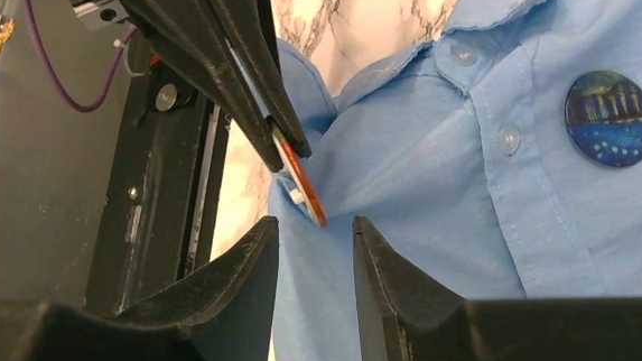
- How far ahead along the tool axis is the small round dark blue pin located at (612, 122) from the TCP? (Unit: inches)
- 2.6 inches.
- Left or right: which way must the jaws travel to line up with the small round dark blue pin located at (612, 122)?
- Right.
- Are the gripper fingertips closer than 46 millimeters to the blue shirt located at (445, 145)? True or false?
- False.
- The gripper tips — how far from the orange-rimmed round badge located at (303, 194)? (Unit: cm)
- 1.4 centimeters.
